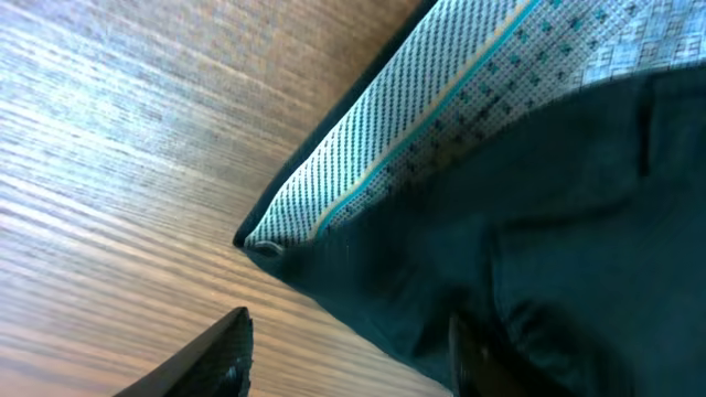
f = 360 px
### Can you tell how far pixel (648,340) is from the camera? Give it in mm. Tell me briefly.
175mm or so.

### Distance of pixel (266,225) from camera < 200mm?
yes

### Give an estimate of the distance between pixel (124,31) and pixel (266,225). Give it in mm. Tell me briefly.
It's about 69mm.

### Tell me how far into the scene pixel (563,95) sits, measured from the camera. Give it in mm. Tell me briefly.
106mm, roughly.

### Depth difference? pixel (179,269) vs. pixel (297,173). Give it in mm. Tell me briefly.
It's 20mm deeper.

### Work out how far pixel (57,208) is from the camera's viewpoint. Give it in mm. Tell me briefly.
117mm, roughly.

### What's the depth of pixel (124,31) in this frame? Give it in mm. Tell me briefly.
Pixel (124,31) sits about 89mm away.

